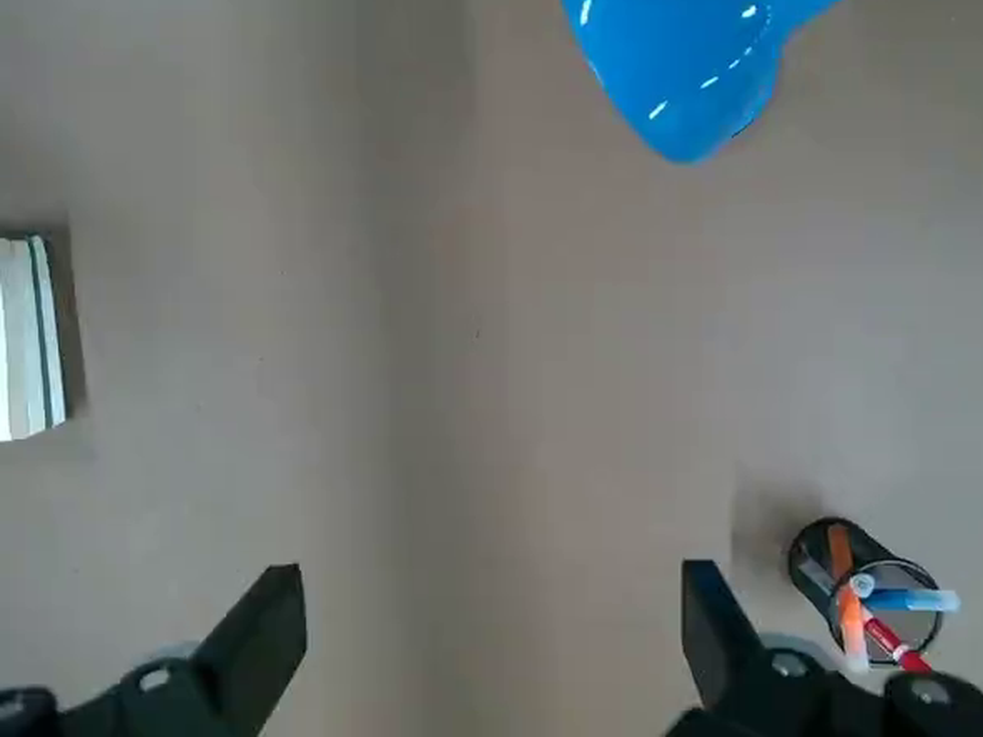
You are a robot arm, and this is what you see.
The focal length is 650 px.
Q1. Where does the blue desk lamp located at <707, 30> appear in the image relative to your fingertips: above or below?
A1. above

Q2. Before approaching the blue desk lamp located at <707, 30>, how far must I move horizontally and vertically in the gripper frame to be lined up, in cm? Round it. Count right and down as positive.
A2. (8, -16)

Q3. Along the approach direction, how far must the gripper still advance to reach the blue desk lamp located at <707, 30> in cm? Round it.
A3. 12

